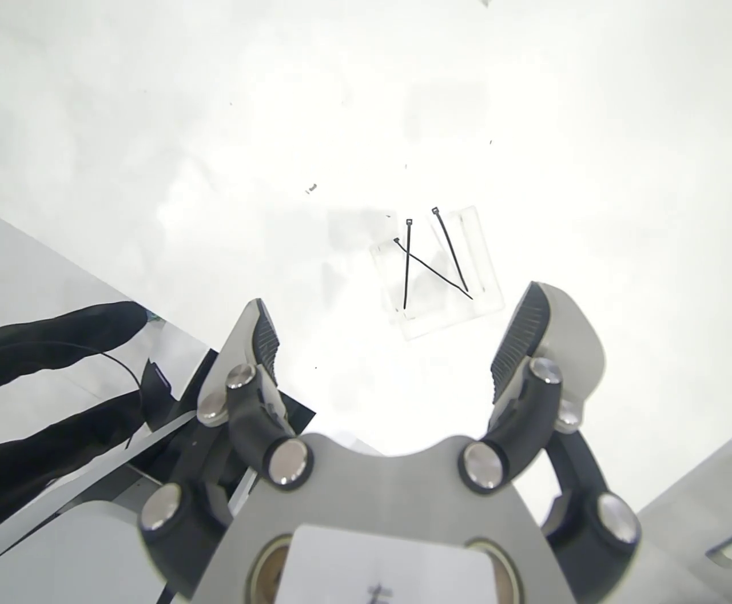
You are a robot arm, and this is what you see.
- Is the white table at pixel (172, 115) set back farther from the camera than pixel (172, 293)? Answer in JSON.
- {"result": false}
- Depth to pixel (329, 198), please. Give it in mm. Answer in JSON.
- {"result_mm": 245}
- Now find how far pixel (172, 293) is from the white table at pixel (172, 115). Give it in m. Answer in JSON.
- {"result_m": 0.172}
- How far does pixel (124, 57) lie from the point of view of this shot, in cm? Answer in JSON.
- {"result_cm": 22.6}
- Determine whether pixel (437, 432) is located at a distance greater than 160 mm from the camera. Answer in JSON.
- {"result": true}
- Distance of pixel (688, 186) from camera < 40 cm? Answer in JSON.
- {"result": true}
